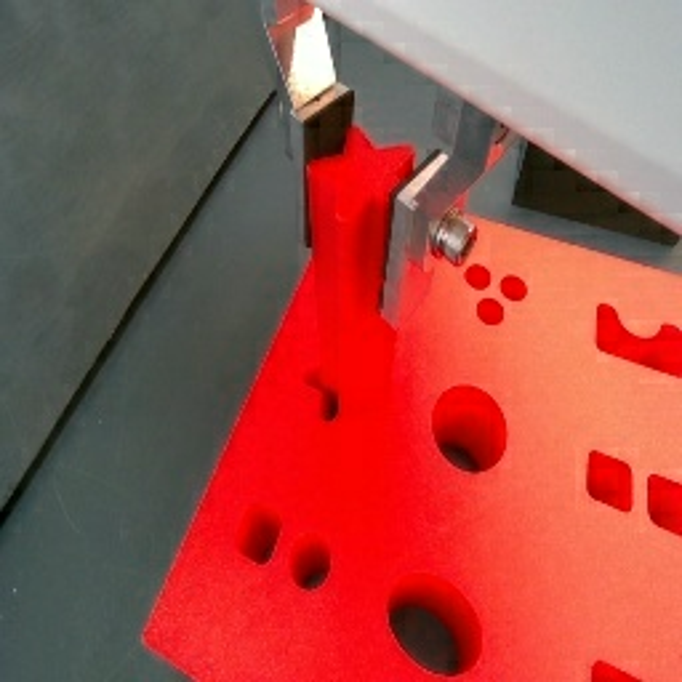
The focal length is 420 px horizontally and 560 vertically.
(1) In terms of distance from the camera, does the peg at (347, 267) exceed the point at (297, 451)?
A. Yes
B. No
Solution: B.
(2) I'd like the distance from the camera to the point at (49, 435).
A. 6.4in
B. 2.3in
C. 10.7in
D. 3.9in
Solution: C.
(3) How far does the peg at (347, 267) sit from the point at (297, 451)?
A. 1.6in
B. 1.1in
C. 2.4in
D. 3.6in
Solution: D.
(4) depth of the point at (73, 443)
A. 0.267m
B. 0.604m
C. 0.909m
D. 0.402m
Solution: A.
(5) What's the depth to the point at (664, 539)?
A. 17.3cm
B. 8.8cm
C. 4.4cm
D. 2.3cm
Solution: A.
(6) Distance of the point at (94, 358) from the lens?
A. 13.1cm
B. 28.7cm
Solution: B.
